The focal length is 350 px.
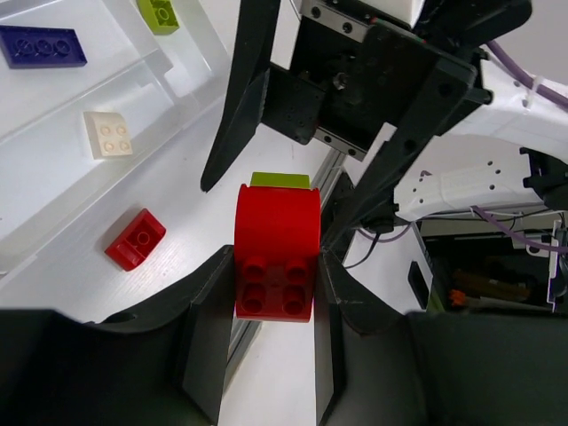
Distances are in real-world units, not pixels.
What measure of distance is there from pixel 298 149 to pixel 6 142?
1.421ft

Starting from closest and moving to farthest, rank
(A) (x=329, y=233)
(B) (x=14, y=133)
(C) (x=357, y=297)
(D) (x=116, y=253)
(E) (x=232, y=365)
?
(C) (x=357, y=297) → (A) (x=329, y=233) → (B) (x=14, y=133) → (D) (x=116, y=253) → (E) (x=232, y=365)

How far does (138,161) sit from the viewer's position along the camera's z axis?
1.247 feet

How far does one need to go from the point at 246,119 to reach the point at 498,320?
0.207 metres

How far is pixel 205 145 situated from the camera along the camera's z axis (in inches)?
18.18

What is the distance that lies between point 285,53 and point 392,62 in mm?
490

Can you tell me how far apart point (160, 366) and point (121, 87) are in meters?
0.384

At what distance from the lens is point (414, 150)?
7.46 inches

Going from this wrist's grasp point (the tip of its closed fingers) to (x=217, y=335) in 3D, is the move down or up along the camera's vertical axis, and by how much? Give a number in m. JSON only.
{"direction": "down", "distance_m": 0.021}

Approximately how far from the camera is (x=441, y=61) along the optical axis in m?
0.172

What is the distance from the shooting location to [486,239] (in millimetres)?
3680

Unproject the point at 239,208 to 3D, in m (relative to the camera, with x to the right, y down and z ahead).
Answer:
(-0.017, -0.003, 0.133)

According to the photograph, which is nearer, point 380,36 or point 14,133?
point 380,36

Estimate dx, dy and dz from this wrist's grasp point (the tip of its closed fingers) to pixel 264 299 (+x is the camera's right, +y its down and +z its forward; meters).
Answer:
(-0.002, 0.016, -0.011)

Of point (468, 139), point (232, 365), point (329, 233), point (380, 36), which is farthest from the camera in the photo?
point (468, 139)

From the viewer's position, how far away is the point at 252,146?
53.4 centimetres

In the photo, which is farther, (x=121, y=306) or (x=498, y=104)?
(x=121, y=306)

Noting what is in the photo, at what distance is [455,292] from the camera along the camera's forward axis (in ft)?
13.940

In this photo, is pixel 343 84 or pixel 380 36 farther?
pixel 343 84

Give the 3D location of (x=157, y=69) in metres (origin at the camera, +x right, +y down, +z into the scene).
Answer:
(-0.146, -0.169, 0.400)

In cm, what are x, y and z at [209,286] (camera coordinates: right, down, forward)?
(-2.1, 2.0, 9.9)

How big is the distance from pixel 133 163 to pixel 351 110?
25.5cm

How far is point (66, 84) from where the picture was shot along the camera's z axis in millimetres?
329

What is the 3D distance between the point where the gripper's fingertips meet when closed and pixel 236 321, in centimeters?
35.3

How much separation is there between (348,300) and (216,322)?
0.143 ft

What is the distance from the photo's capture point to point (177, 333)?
7.1 centimetres

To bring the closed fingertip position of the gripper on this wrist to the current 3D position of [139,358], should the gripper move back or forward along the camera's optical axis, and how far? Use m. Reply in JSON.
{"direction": "back", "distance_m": 0.096}
